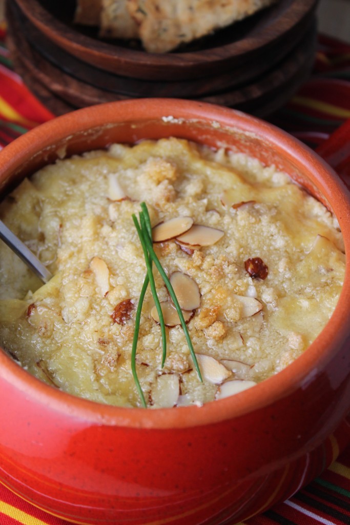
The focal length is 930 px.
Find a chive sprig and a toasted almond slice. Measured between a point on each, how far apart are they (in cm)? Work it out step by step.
Chive sprig: pixel (150, 279), depth ≈ 33.7 cm
Toasted almond slice: pixel (201, 236), depth ≈ 35.8 cm
Gap in the image plane ≈ 2.5 cm
Depth gap = 35.8 − 33.7 = 2.1 cm
Straight-line distance = √(gap in the image plane² + depth gap²) = √(2.5² + 2.1²) = 3.3 cm
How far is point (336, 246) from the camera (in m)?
0.359
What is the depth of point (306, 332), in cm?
33.3
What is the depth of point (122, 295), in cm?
34.3
